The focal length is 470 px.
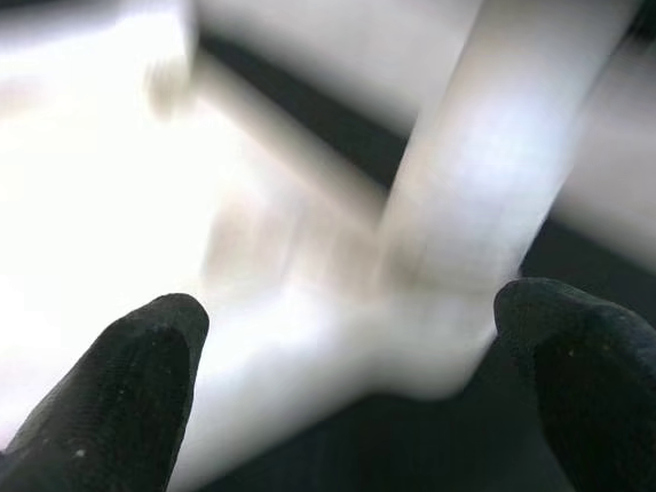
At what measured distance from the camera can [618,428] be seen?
0.07m

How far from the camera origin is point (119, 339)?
72mm

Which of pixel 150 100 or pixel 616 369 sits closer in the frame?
pixel 616 369

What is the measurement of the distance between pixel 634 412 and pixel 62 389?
0.08 meters

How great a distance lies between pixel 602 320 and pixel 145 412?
71 mm

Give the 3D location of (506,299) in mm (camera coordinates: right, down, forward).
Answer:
(37, 11, 97)

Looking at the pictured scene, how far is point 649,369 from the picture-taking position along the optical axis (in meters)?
0.06

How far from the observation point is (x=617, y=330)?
70 millimetres

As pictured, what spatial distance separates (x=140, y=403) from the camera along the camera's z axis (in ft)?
0.22

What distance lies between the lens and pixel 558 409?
0.08 meters

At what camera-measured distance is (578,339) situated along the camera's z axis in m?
0.07

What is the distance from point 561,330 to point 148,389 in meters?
0.07

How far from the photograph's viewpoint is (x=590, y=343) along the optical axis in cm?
7.2

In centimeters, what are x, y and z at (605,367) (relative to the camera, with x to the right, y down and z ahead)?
(4.1, 1.8, 6.9)

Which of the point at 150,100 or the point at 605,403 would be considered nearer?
the point at 605,403

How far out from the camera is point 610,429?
0.219ft

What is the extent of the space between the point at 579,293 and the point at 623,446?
27mm

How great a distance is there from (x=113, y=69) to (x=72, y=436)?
0.34 meters

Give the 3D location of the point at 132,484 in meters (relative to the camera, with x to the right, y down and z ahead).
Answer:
(-0.027, 0.033, 0.062)
